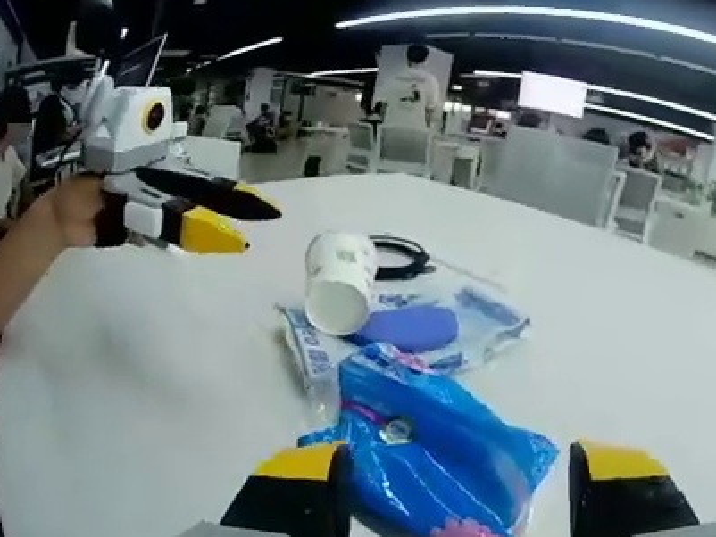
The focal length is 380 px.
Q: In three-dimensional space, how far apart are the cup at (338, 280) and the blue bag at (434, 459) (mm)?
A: 157 millimeters
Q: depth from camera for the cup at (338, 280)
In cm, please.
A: 29.5 centimeters
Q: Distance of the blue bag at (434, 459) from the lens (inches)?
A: 6.9 inches
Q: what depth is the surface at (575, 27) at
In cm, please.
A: 361.9 centimeters
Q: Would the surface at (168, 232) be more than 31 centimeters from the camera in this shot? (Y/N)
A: N
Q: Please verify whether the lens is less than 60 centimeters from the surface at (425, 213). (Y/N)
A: N
